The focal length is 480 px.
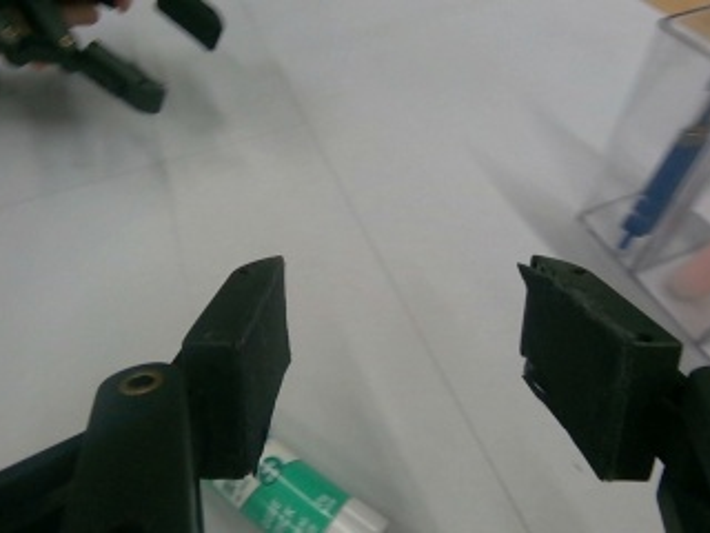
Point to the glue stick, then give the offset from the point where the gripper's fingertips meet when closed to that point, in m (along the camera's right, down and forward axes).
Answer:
(305, 494), offset (-0.027, 0.066, 0.041)

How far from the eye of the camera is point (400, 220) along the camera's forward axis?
253 mm

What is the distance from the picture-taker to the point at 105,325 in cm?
22.4

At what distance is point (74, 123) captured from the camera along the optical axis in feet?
1.04

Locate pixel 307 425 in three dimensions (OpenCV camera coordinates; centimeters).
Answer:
(-1.9, 6.3, 19.1)

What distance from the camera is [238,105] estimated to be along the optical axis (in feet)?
1.06

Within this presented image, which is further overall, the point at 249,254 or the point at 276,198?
the point at 276,198

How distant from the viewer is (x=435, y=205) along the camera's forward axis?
25.8cm

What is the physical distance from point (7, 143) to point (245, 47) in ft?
0.57

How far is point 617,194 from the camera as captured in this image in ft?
0.71

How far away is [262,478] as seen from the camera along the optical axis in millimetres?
156

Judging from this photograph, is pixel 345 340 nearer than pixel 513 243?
Yes

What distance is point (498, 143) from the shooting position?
0.29 m

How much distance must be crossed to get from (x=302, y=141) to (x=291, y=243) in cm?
8.2

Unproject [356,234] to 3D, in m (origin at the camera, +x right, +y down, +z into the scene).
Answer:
(0.001, -0.017, 0.249)

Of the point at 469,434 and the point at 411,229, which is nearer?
the point at 469,434

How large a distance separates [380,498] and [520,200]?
0.544 feet

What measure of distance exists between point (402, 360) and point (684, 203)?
0.417ft
